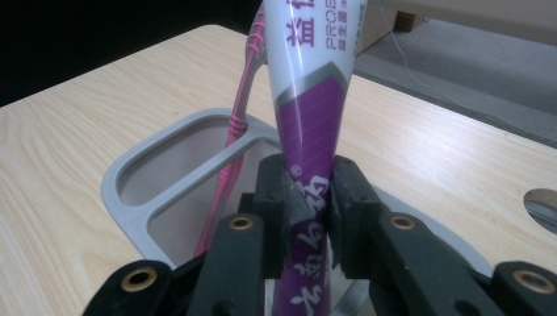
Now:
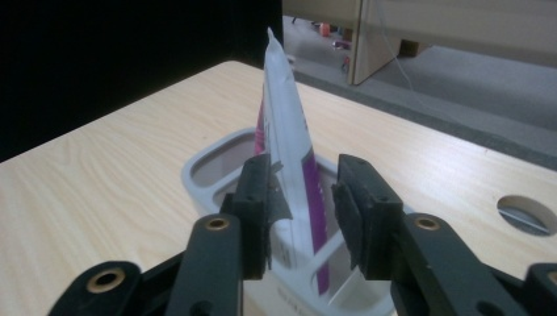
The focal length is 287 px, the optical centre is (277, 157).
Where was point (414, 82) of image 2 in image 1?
[409, 58]
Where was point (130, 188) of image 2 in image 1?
[80, 175]
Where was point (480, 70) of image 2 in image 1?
[476, 47]
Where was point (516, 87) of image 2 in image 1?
[512, 66]
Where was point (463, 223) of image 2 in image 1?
[484, 222]
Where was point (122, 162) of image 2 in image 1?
[73, 142]
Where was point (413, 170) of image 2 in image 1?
[422, 156]
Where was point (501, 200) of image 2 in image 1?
[528, 195]
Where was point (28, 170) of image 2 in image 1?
out of view
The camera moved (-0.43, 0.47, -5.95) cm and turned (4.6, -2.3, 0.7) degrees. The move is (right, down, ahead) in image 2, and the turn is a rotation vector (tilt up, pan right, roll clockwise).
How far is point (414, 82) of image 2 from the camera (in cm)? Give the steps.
Match in image 1: (409, 58)
Lens distortion: small
With the camera's turn undone = (409, 58) rotated by (-4.6, 2.3, -0.7) degrees = (419, 80)
Shift in x = 419 - 414 = 5 px, too small to triangulate
Estimated depth ≈ 171.0 cm
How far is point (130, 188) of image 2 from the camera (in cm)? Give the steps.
Match in image 1: (80, 175)
Lens distortion: small
With the camera's turn undone = (80, 175) rotated by (-4.6, 2.3, -0.7) degrees = (95, 200)
Shift in x = 95 - 130 = -35 px
Pixels from centre = 95 - 277 = -182 px
Depth = (focal length · move right - pixels from centre · move ahead) / shift = (287 · (-0.43) - (-182) · (-5.95)) / (-35) = (-123.41 - 1082.9) / (-35) = -1206.31 / (-35) = 34.5 cm
